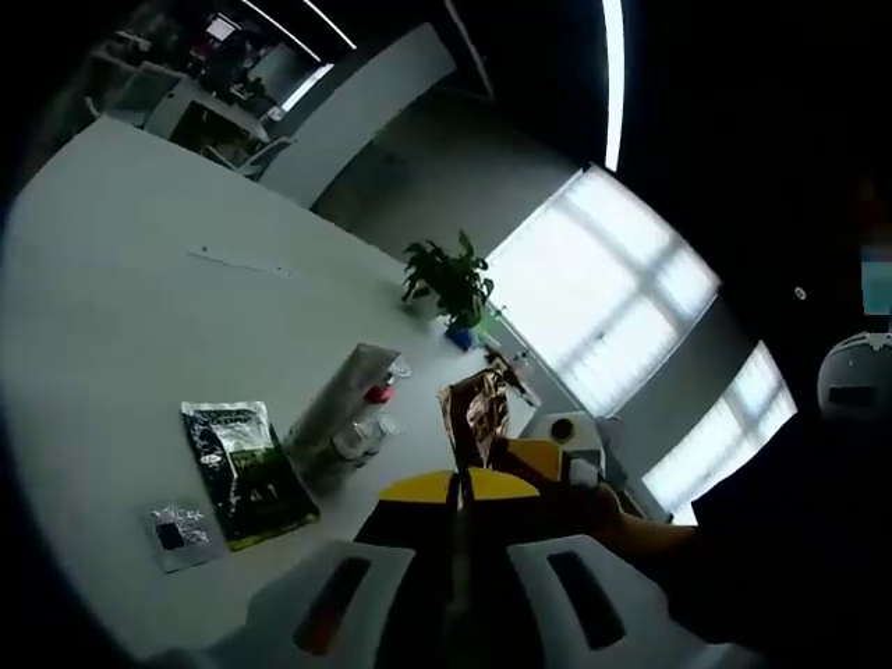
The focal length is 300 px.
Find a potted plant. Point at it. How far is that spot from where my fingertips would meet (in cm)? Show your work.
Where the fingertips would meet: at (445, 448), depth ≈ 12.4 cm
Potted plant: at (438, 275), depth ≈ 108.4 cm
Forward = object depth − fingertip depth = 108.4 − 12.4 = 96.0 cm
Right of the fingertips ≈ -4.7 cm
Down from the fingertips ≈ -27.3 cm
Straight-line distance = √(forward² + right² + down²) = √(96.0² + (-4.7)² + (-27.3)²) = 99.9 cm
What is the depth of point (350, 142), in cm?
238.8
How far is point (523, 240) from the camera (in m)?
2.583
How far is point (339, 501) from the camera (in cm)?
29.8
